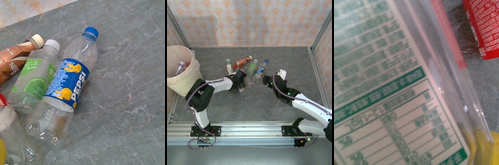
(1) From the tips of the fingers, how far is it to the Pepsi bottle at pixel <67, 86>?
Solution: 0.185 metres
(2) How far am I from the brown bottle at pixel <6, 62>, measured at the fingertips?
Solution: 0.328 metres
(3) how much further does the gripper need to advance to be level with the lime-label bottle at pixel <34, 82>
Solution: 0.207 metres
(4) Need the left-right offset of the lime-label bottle at pixel <34, 82> wrt the fingertips.
Solution: left by 0.097 metres
